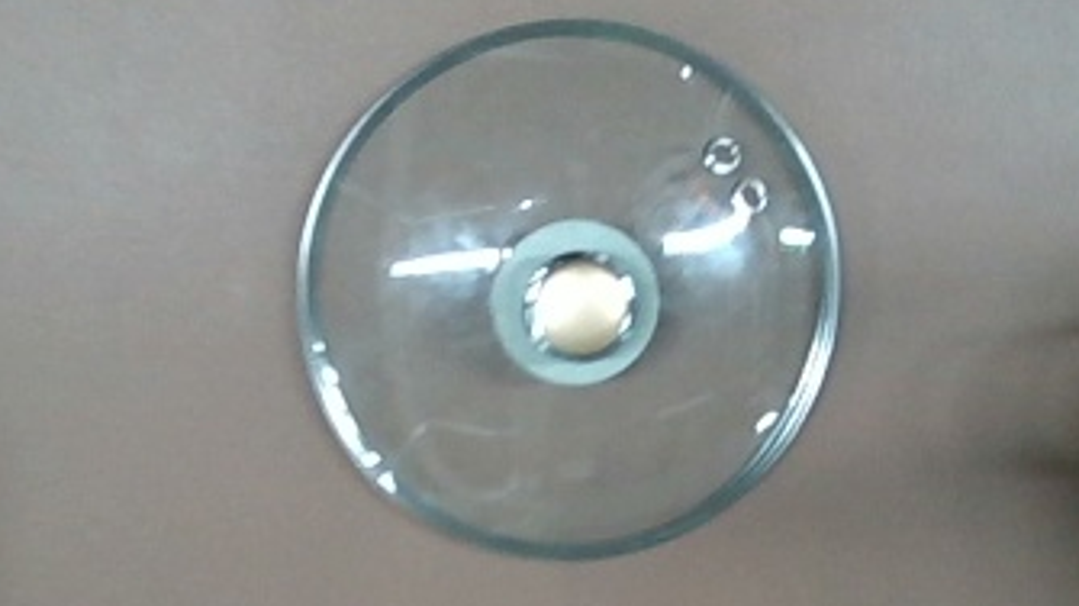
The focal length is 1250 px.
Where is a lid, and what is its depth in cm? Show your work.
Position in the image: (568, 246)
Opposite edges: (301, 288), (839, 288)
Span in pixels = 839 - 301 = 538 px
True span ≈ 24.1 cm
Depth = focal length · true span / span in pixels = 1250 · 24.1 / 538 = 56.0 cm
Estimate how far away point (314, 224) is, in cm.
55.4
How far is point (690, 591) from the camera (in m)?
0.59
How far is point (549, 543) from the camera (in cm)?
58.3
